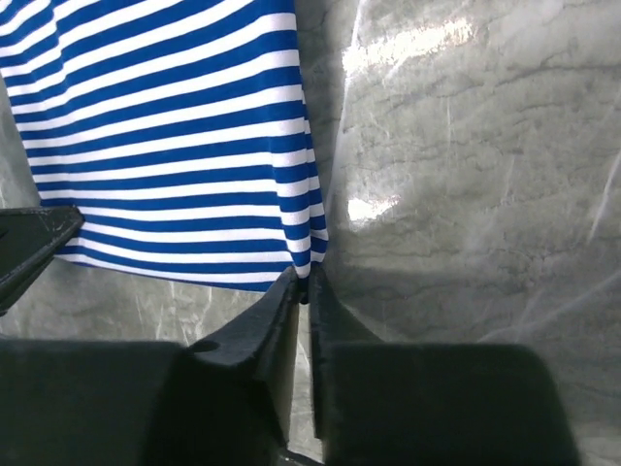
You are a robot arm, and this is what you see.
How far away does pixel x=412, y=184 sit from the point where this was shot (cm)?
Approx. 12.0 cm.
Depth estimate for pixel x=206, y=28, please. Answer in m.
Approx. 0.131 m.
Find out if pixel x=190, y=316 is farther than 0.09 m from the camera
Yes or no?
Yes.
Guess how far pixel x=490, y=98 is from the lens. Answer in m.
Approx. 0.102 m.
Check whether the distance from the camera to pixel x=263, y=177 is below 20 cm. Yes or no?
Yes.
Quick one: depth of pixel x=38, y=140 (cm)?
Approx. 21.1 cm.
